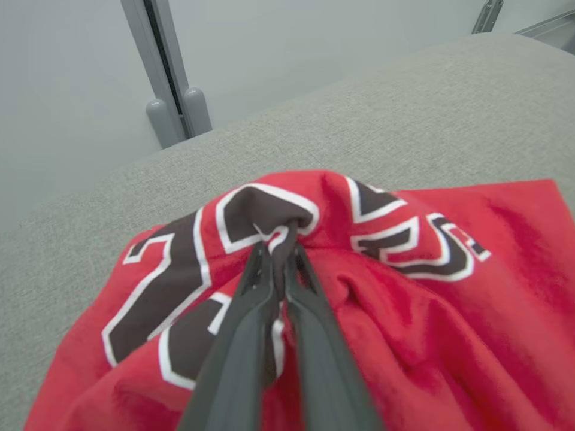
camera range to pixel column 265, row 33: 58.3 cm
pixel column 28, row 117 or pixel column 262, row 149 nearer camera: Pixel column 262, row 149
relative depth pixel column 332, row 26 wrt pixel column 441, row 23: -21.1 cm
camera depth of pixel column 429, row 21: 83.9 cm
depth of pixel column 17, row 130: 44.3 cm
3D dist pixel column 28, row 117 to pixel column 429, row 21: 98.3 cm
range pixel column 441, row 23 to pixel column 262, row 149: 91.9 cm
